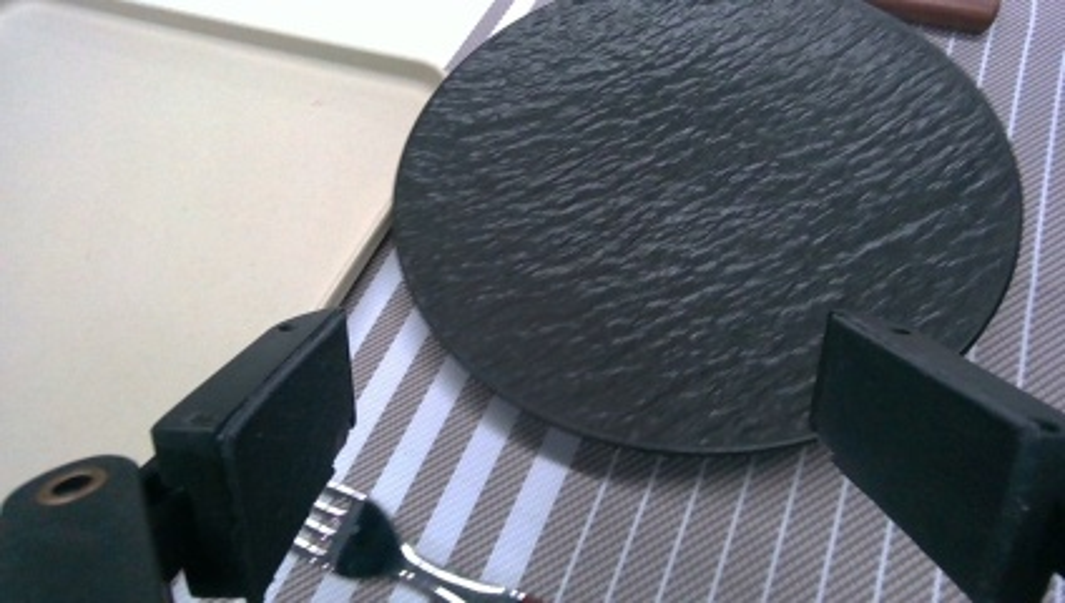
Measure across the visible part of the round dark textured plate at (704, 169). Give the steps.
Real size ≈ 20.1 cm
Edge pixels: (395, 226), (1021, 226)
Apparent size = 1021 - 395 = 626 px
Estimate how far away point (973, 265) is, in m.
0.161
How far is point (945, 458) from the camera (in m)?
0.070
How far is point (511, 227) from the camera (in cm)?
20.1
